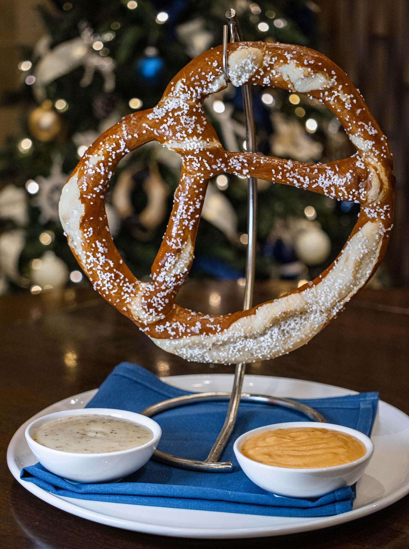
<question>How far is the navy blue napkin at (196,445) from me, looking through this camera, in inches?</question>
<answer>The navy blue napkin at (196,445) sits about 27.3 in away.</answer>
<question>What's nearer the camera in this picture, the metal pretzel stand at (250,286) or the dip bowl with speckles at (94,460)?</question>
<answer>The dip bowl with speckles is nearer the lens.</answer>
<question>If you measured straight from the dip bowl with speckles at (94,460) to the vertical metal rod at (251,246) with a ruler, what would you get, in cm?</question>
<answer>Close to 24.9 cm.</answer>
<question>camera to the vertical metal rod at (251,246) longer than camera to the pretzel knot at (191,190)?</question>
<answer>yes</answer>
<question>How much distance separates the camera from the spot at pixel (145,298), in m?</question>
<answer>About 0.673 m from the camera.</answer>
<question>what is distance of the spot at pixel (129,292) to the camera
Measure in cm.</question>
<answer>About 68.0 cm from the camera.</answer>
